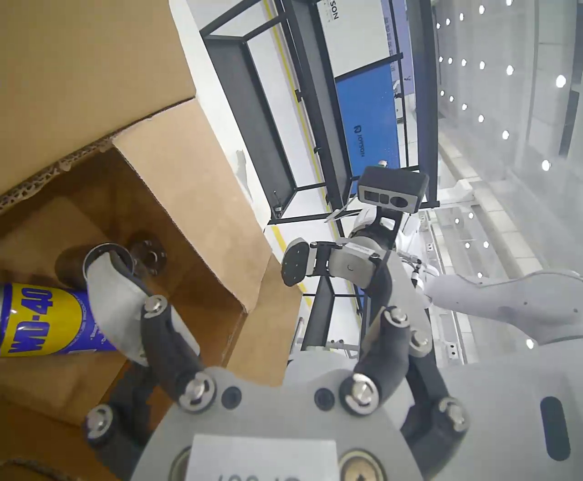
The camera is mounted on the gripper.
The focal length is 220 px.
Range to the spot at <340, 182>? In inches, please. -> 36
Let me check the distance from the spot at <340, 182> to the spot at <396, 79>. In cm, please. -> 217
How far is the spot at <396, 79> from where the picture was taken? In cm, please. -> 219
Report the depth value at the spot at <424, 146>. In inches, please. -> 30
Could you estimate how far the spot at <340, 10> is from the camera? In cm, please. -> 197
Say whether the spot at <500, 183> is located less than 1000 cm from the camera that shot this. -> Yes.
